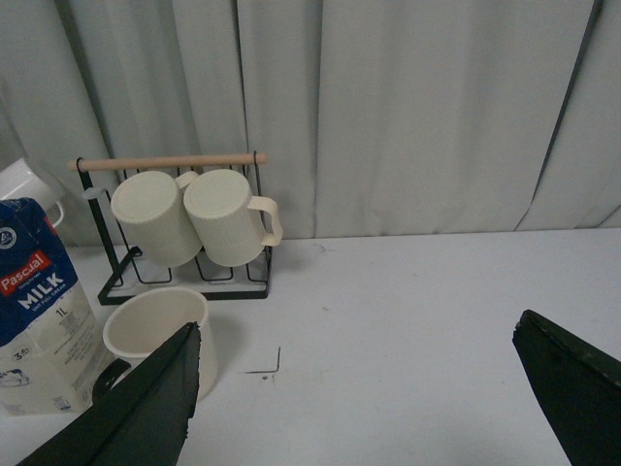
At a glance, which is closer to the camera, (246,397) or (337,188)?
(246,397)

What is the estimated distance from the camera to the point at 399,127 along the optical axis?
0.511 metres

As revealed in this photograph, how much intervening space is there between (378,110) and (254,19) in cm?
18.2

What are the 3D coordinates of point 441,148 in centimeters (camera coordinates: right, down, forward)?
(18.1, -12.4, 53.2)

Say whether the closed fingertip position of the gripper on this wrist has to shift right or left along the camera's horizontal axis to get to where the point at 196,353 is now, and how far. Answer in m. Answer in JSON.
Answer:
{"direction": "left", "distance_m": 0.035}

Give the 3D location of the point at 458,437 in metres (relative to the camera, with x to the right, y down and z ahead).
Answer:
(0.131, 0.177, 0.339)

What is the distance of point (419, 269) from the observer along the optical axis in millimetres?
556

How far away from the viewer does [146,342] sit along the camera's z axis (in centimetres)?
38.9

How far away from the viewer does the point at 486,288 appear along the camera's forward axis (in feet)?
1.697

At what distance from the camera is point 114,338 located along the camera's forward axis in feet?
1.107

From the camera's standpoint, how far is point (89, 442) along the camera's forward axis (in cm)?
6.0

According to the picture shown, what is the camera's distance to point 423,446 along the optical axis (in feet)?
1.091

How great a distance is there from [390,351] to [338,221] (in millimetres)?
239

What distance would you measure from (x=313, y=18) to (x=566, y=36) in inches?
11.81

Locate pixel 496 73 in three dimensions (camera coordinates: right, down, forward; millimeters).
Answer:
(231, -205, 478)

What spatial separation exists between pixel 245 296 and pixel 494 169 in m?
0.395

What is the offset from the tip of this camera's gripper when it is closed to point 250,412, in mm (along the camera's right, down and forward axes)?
(-64, 142, 263)

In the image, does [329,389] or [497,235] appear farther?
[497,235]

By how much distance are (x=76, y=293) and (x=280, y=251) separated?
12.20 inches

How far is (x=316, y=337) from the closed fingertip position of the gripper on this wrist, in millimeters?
357

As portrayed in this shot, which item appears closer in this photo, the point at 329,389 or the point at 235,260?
the point at 329,389

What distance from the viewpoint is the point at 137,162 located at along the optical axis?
46.9 cm

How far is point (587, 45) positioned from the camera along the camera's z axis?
464 mm

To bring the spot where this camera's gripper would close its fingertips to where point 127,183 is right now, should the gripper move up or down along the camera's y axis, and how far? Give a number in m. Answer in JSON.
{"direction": "up", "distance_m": 0.081}

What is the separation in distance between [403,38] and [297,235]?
312 mm

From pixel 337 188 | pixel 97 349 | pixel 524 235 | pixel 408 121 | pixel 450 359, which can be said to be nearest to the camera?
pixel 97 349

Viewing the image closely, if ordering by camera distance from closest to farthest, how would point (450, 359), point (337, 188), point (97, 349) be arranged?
point (97, 349), point (450, 359), point (337, 188)
